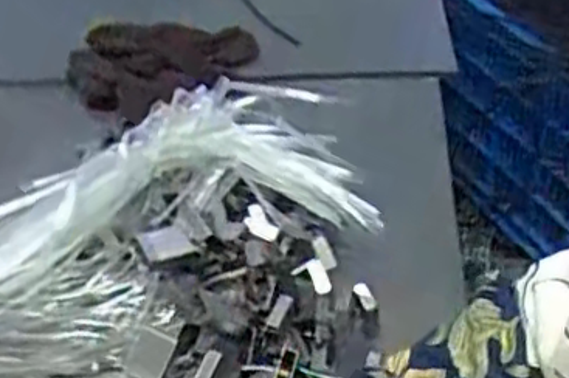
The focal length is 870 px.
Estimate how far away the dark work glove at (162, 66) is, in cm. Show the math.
Endpoints: (68, 57), (257, 56)
Real size ≈ 19.7 cm
Apparent size = √((257 - 68)² + (57 - 56)²) = 189 px
Depth = focal length · real size / apparent size = 870 · 19.7 / 189 = 90.7 cm
